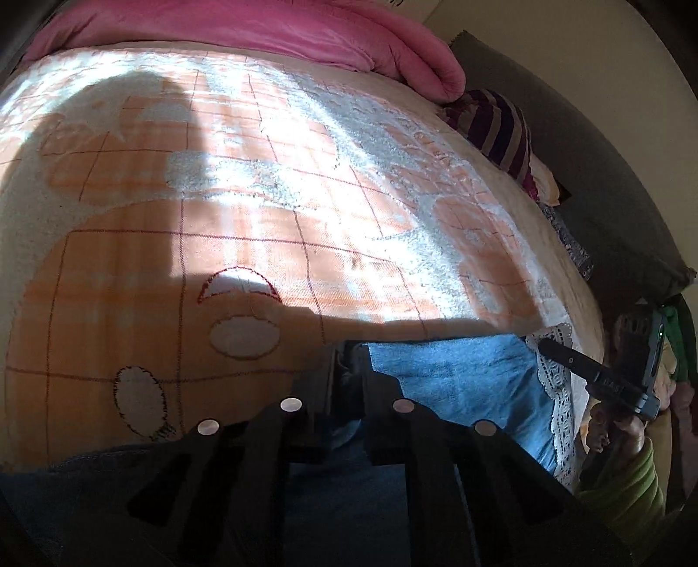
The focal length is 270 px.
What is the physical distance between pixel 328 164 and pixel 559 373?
31.2cm

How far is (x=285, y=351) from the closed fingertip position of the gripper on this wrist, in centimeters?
3.0

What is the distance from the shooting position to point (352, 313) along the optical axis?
15.9 cm

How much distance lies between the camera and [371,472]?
10.5 centimetres

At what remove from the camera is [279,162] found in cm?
19.9

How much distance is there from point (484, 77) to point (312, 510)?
196.6 centimetres

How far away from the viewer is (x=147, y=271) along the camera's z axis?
10.9 cm

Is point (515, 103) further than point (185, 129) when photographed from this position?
Yes

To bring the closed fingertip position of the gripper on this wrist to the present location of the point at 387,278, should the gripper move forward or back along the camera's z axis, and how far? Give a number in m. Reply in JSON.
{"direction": "forward", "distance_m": 0.058}

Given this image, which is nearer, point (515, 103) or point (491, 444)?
point (491, 444)

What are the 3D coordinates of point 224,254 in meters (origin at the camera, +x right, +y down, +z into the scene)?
(-0.068, -0.018, 0.137)

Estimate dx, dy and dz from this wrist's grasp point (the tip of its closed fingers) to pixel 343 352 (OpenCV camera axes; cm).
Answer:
(-0.1, -0.5, -1.1)

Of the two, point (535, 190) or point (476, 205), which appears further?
point (535, 190)

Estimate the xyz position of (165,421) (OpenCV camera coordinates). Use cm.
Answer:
(-7.7, 5.7, 8.3)

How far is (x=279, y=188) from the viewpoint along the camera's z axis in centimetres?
18.3

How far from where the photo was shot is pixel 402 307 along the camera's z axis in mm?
181

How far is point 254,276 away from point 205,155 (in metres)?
0.111

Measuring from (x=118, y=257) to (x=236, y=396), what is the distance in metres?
0.096

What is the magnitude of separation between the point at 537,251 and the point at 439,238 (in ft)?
1.241

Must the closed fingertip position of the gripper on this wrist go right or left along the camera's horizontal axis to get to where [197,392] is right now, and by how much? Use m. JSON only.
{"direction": "left", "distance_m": 0.065}

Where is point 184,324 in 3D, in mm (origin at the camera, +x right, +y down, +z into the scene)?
(-77, 18, 109)

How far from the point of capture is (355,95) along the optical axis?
41.3 centimetres

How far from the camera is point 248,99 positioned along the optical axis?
0.237 meters

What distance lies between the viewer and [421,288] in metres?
0.201

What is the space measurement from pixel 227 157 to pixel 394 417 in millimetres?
202

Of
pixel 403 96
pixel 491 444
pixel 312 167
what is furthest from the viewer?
pixel 403 96

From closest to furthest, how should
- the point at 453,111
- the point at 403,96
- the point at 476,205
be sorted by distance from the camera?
the point at 476,205 < the point at 403,96 < the point at 453,111
